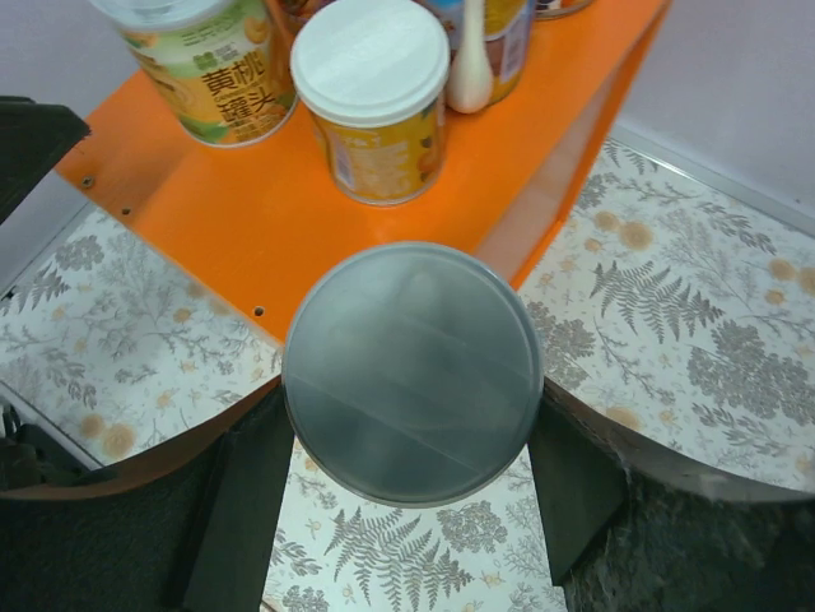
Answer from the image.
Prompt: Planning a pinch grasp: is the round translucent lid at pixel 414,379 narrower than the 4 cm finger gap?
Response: No.

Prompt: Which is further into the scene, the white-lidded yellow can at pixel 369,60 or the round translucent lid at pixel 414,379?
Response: The white-lidded yellow can.

